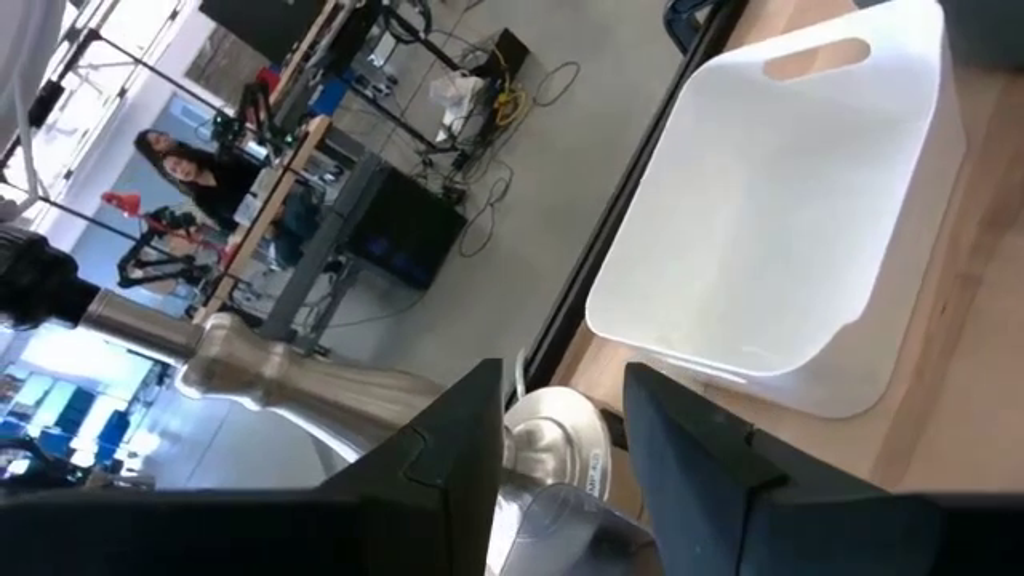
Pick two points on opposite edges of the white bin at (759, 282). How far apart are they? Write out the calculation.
Actual size: about 15.2 cm
Edge pixels: (661, 140), (936, 230)
Apparent size = sqrt((936 - 661)^2 + (230 - 140)^2) = 289 px
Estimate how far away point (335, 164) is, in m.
2.89
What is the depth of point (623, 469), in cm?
30.9
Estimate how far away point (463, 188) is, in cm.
302.8
